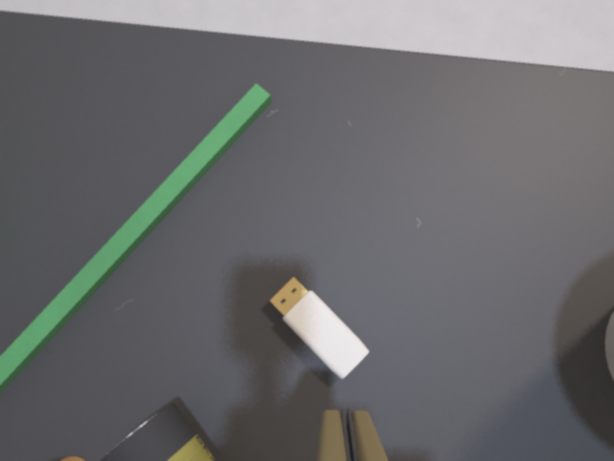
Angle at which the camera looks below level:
81°
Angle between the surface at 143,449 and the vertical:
71°
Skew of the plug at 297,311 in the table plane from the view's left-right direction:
45°
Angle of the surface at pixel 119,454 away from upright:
83°
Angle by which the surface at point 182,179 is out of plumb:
89°
